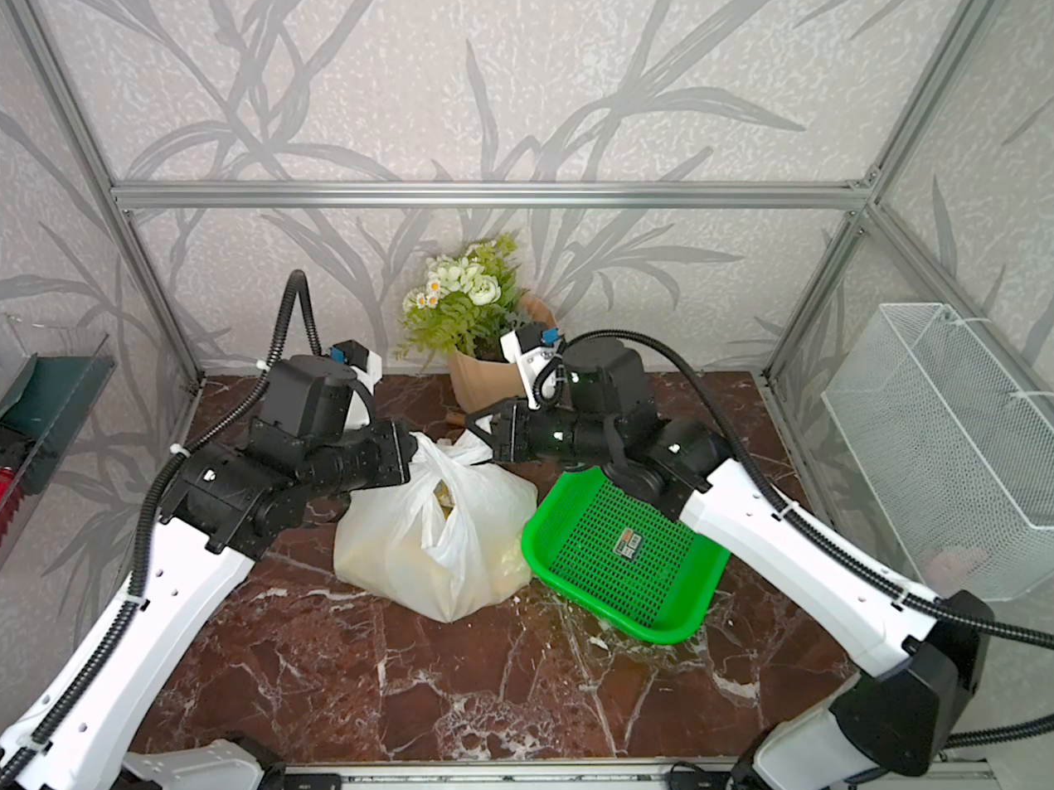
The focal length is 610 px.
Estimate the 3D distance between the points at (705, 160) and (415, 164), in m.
0.449
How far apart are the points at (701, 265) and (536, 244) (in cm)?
30.5
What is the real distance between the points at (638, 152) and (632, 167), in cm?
2.7
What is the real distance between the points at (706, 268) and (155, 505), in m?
0.992
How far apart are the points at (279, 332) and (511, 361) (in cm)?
26.6
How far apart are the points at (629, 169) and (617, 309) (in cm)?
27.9
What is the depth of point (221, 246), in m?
1.048
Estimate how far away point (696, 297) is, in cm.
114.5
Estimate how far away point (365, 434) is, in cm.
59.2
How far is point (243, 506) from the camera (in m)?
0.431
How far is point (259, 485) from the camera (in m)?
0.440
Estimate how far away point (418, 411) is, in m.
1.173
